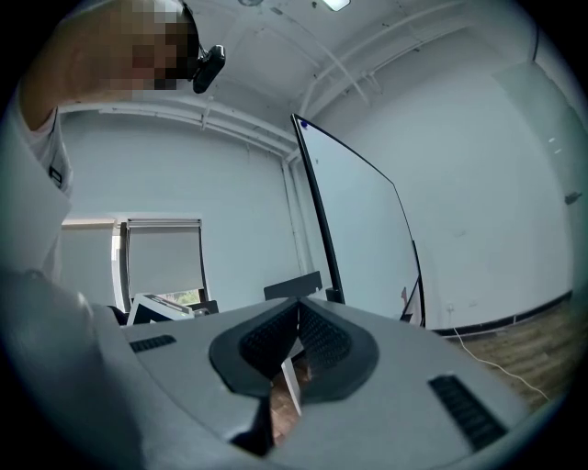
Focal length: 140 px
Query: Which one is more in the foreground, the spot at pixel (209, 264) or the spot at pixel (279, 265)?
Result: The spot at pixel (209, 264)
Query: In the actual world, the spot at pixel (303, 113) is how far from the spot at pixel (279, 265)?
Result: 2061 mm
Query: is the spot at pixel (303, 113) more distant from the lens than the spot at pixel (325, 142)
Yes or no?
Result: Yes
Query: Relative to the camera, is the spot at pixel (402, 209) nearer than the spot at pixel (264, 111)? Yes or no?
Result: Yes
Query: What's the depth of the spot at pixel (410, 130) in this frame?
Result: 1045 mm
